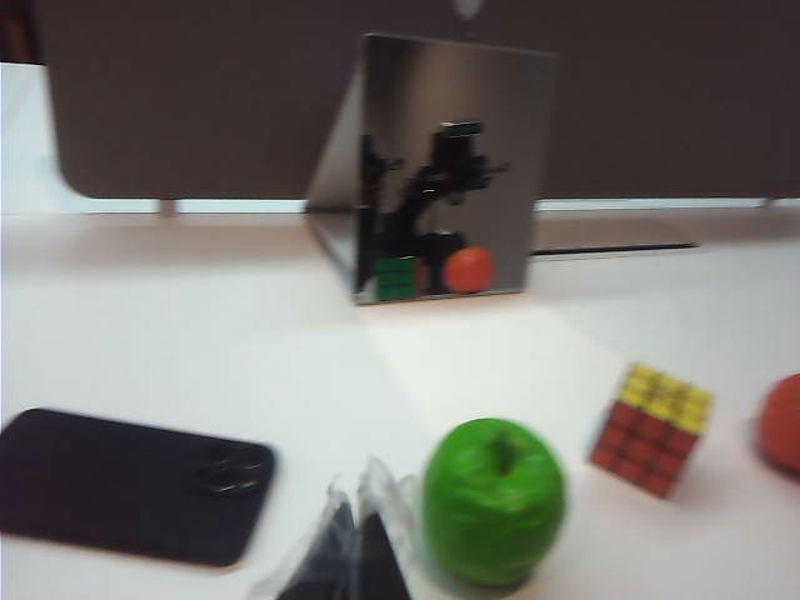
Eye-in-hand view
Q1. If horizontal pixel positions are counted from the image's left edge, is the black phone's value larger or smaller than the gripper's?
(A) smaller
(B) larger
A1. A

Q2. Printed on a clear overhead transparency and flipped over, which side of the green apple would the black phone show up on, left or right?
(A) right
(B) left
A2. A

Q3. Pushing the green apple over toward the cube seen at (x=656, y=419): right or left, camera view?
(A) right
(B) left
A3. A

